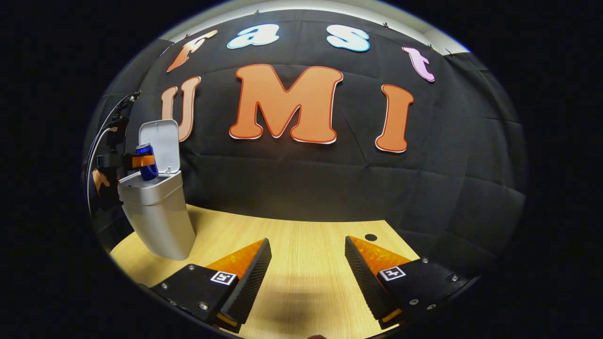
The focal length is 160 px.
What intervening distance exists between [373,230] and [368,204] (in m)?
0.133

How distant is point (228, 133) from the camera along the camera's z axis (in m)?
0.468

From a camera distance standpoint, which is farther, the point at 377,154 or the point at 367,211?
the point at 367,211

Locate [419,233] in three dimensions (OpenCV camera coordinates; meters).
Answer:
(0.697, 0.317, 0.629)

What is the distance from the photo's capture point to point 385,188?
1.766ft

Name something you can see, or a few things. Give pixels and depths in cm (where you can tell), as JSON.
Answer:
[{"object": "wooden tabletop", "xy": [306, 245], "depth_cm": 48.5}, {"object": "open white plastic bin", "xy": [152, 212]}]

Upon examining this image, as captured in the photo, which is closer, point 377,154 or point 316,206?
point 377,154

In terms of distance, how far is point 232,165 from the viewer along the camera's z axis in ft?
1.711

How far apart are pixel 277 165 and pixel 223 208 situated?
0.339 meters

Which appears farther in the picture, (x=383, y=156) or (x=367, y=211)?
(x=367, y=211)

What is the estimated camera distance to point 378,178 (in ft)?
1.712

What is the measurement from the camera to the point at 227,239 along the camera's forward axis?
471 millimetres

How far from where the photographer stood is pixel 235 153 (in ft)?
1.642

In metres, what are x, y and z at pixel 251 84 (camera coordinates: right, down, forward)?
(-0.143, -0.361, 0.385)

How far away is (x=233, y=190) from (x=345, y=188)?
423 millimetres

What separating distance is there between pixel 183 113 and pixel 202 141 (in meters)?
0.174

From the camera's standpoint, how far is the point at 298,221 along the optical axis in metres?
0.623

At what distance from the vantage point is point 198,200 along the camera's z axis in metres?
0.610
